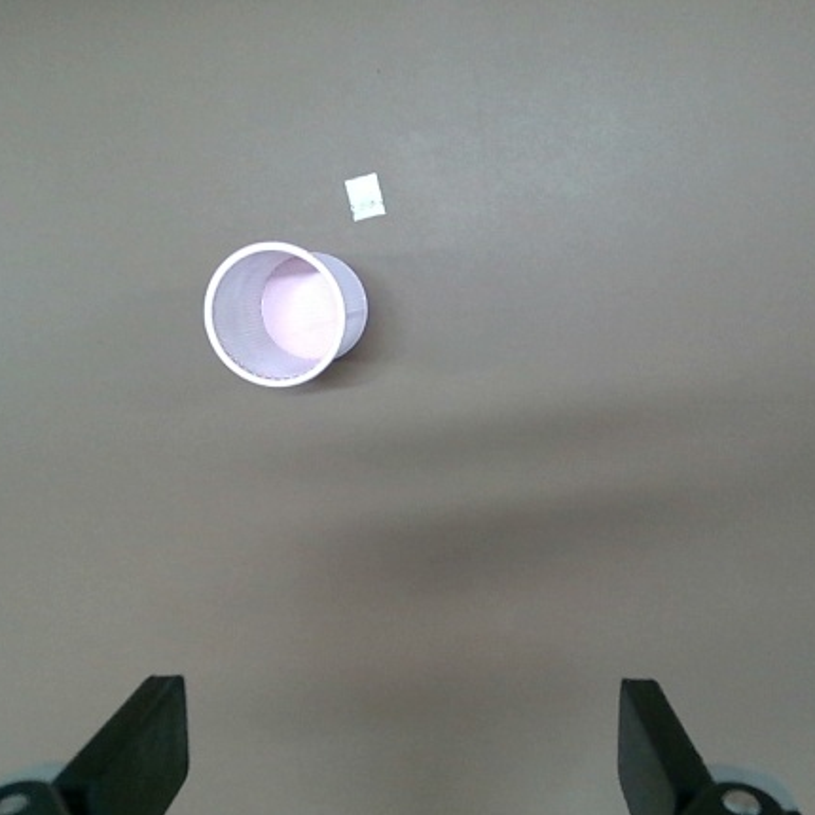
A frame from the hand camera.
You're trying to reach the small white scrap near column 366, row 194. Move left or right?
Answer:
Left.
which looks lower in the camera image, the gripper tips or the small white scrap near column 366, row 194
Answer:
The gripper tips.
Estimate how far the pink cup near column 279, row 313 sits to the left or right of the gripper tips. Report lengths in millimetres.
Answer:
Left 120 millimetres.
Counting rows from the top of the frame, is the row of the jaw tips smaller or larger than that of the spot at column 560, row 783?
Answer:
Smaller.
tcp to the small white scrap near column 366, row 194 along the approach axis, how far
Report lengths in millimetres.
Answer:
392 millimetres.
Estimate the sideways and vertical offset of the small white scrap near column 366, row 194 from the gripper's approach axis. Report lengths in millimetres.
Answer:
Left 52 millimetres / up 192 millimetres.
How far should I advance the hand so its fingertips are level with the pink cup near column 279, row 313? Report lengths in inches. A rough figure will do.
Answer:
16 inches.
